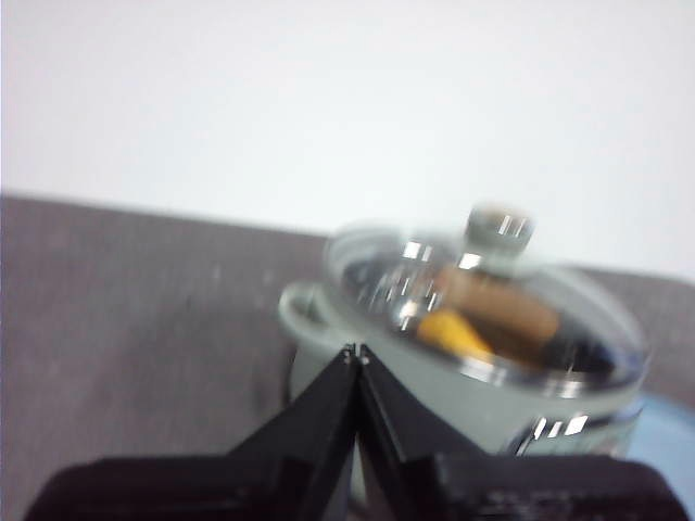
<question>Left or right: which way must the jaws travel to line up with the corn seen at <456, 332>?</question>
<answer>Right.</answer>
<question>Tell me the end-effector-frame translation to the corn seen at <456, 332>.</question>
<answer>Right by 8.1 centimetres; down by 12.0 centimetres; forward by 23.4 centimetres.</answer>
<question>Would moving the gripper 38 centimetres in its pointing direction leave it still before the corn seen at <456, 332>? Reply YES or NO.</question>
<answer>NO.</answer>
